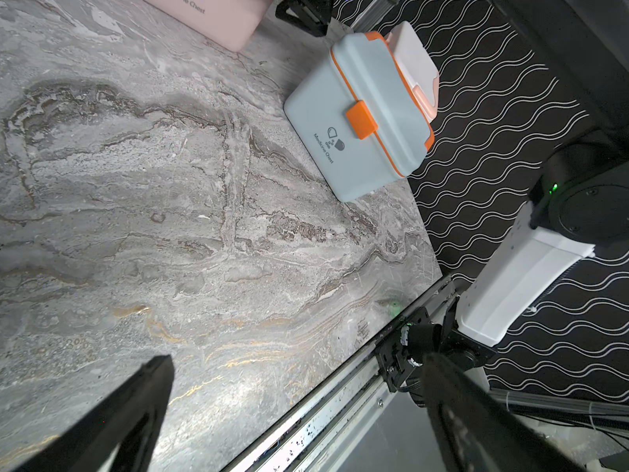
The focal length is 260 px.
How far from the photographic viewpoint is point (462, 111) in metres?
0.656

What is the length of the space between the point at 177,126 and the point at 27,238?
18.6 centimetres

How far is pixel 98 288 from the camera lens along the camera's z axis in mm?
230

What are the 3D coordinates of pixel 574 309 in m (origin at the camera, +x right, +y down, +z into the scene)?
(0.540, 0.142, 0.589)

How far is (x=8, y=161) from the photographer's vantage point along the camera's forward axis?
0.680 ft

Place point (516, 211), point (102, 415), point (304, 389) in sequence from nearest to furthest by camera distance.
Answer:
1. point (102, 415)
2. point (304, 389)
3. point (516, 211)

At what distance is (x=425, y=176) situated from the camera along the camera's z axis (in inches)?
29.46

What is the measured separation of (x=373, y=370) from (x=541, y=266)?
10.72 inches

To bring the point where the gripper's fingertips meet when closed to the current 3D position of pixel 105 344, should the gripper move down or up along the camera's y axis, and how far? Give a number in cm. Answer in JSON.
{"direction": "down", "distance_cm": 4.3}

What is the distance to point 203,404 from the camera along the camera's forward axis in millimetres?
268

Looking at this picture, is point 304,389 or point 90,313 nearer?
point 90,313

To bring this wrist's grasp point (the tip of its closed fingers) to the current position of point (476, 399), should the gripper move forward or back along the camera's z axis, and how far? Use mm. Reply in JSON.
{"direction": "back", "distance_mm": 22}

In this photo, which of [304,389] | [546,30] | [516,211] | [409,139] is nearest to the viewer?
[546,30]

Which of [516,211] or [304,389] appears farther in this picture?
[516,211]

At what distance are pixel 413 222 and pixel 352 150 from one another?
0.339 metres

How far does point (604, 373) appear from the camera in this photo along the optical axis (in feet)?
1.885

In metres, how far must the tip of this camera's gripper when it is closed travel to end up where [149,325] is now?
0.221

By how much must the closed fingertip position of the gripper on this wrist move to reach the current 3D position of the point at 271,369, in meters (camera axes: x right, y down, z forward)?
(-0.048, 0.105, 0.229)

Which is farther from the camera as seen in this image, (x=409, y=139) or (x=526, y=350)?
(x=526, y=350)

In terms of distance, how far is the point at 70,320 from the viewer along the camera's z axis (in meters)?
0.214

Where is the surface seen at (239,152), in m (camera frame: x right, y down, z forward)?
(-0.109, -0.114, 0.374)

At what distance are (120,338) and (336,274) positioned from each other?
11.84 inches

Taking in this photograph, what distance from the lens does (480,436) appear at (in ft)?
0.239

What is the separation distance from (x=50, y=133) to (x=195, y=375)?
10.25 inches

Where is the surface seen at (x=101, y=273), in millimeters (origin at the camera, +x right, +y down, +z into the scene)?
(-197, 32, 234)

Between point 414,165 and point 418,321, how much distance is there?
0.317 metres

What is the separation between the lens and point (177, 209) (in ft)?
0.967
